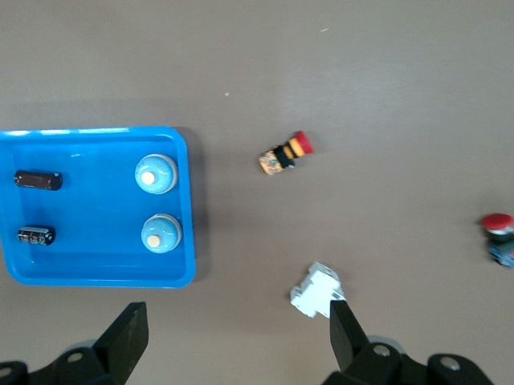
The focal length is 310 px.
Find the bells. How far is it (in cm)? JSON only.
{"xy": [156, 173], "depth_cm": 46.1}
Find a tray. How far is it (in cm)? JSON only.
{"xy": [88, 209], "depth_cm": 52.7}
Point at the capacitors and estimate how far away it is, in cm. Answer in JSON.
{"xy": [36, 235], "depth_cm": 51.0}
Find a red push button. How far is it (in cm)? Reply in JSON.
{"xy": [498, 232], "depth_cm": 45.6}
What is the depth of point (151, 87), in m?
0.477
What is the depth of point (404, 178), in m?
0.476
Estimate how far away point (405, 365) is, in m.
0.101
